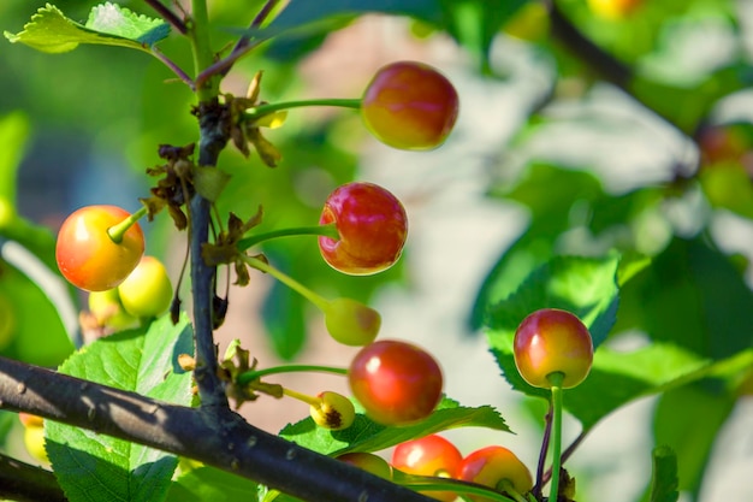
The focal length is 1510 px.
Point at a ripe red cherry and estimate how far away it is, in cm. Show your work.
Location: (409, 106)
Endpoints: (363, 95), (456, 117)
Size in pixels = √((456 - 363)² + (117 - 95)²) = 96 px
True size ≈ 1.7 cm
Depth = focal length × true size / size in pixels = 1510 × 1.7 / 96 = 26.7 cm
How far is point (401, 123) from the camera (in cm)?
26.8
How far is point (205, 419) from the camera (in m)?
0.264
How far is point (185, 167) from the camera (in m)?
0.275
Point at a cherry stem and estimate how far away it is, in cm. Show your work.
Location: (300, 105)
Endpoints: (245, 112), (360, 100)
Size in pixels = √((360 - 245)² + (112 - 100)²) = 116 px
True size ≈ 2.1 cm
Depth = focal length × true size / size in pixels = 1510 × 2.1 / 116 = 27.3 cm
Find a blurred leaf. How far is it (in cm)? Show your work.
Location: (389, 433)
Endpoints: (283, 436), (499, 417)
Size in pixels = √((499 - 283)² + (436 - 417)²) = 217 px
True size ≈ 4.3 cm
Depth = focal length × true size / size in pixels = 1510 × 4.3 / 217 = 29.9 cm
